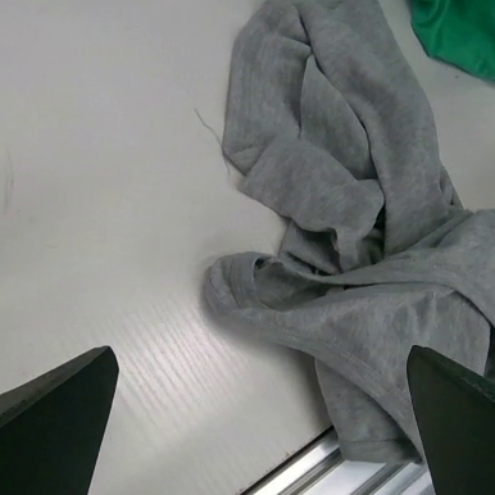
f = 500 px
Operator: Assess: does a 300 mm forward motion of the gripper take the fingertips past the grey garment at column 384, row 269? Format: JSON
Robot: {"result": true}
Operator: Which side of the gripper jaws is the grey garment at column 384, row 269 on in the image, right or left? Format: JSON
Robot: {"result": "right"}
